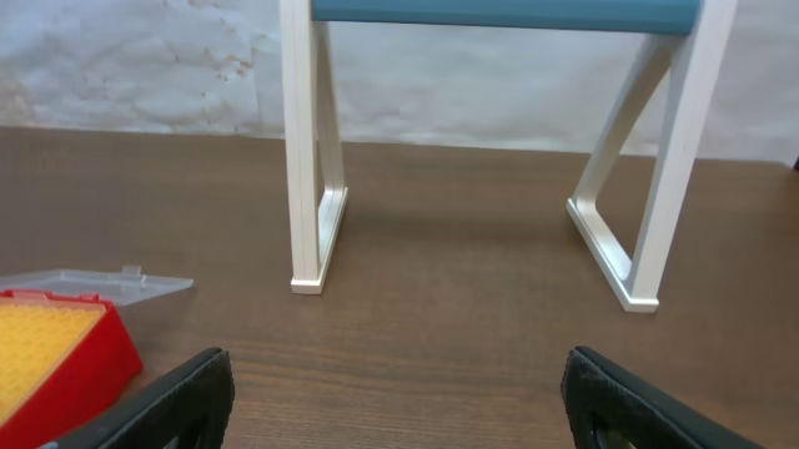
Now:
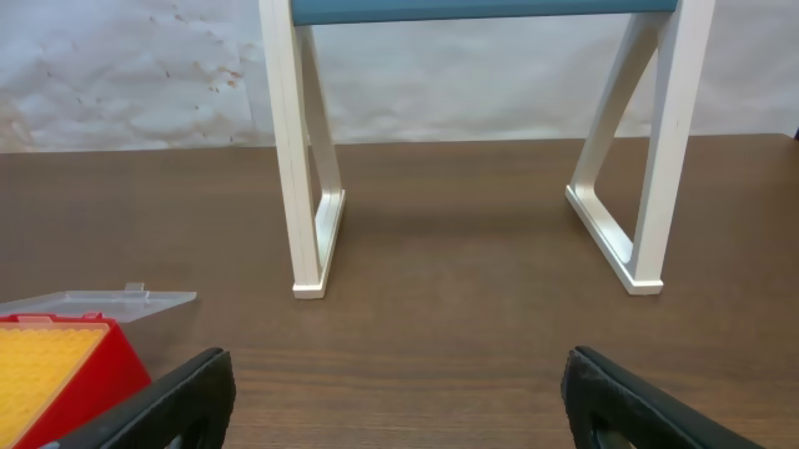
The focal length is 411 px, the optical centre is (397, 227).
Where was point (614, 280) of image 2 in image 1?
[611, 296]
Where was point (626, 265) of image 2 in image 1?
[623, 281]
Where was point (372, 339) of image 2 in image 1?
[368, 339]
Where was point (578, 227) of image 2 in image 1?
[578, 241]
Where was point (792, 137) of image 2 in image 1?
[791, 167]
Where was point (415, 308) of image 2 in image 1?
[411, 311]
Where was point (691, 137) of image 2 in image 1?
[696, 160]
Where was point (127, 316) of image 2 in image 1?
[123, 299]
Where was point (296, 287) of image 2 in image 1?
[294, 281]
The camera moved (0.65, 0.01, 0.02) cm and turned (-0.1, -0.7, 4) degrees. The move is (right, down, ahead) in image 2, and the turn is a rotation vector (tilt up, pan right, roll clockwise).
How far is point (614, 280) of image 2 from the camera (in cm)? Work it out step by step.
Same point in image 1: (611, 296)
Lens distortion: small
With the camera's turn undone = (611, 296) rotated by (0.1, 0.7, -4) degrees = (622, 280)
Parallax in x = 622 - 614 = 8 px, too small to triangulate
Estimated depth ≈ 36.1 cm
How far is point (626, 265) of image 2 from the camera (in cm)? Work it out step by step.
Same point in image 1: (623, 281)
Lens distortion: small
With the camera's turn undone = (623, 281) rotated by (0.1, 0.7, -4) degrees = (633, 264)
Parallax in x = 633 - 626 = 7 px, too small to triangulate
Estimated depth ≈ 36.0 cm
